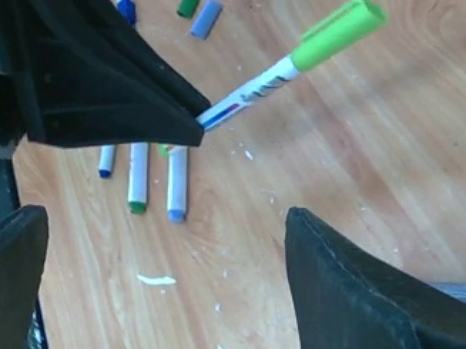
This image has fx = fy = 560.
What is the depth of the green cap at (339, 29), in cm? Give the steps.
Actual span ≈ 3.9 cm
Opposite edges: (292, 59), (376, 6)
Apparent span = √((376 - 292)² + (59 - 6)²) = 99 px
Distance from the camera = focal length × actual span / apparent span = 560 × 3.9 / 99 = 22.1 cm
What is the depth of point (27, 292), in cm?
13.2
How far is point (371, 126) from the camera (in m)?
0.325
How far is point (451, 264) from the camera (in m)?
0.274
